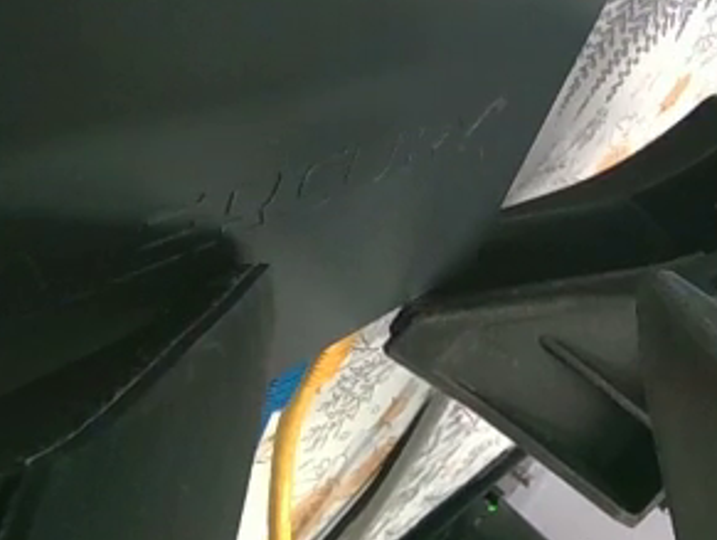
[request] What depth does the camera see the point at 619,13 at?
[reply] Around 278 millimeters.
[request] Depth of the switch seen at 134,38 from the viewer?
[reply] Maybe 97 millimeters.
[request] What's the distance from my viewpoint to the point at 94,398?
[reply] 95 millimeters.
